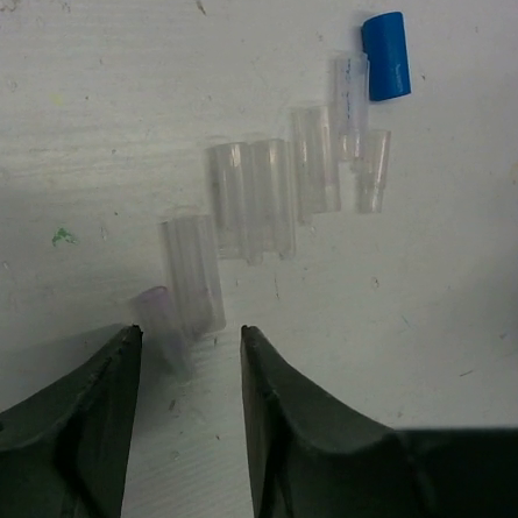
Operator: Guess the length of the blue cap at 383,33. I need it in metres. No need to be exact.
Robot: 0.03 m
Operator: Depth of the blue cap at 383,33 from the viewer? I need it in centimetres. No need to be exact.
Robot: 17 cm
